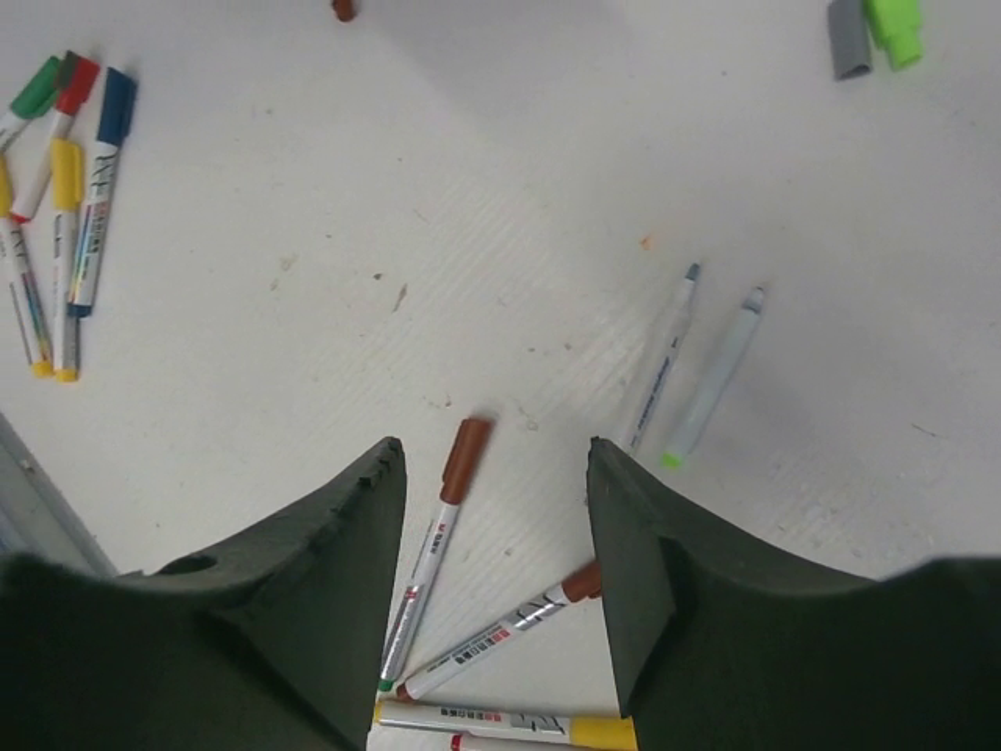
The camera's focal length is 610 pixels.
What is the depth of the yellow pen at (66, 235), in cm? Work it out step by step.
Actual span: about 13.9 cm
Opposite edges: (66, 141), (66, 380)
Span in pixels = 380 - 141 = 239 px
Depth = focal length * actual span / span in pixels = 610 * 13.9 / 239 = 35.5 cm
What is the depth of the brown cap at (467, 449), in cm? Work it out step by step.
Actual span: about 4.3 cm
Opposite edges: (447, 503), (480, 417)
Span in pixels = sqrt((480 - 447)^2 + (503 - 417)^2) = 92 px
Depth = focal length * actual span / span in pixels = 610 * 4.3 / 92 = 28.5 cm
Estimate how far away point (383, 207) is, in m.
0.299
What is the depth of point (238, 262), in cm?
32.4
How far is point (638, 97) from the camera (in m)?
0.265
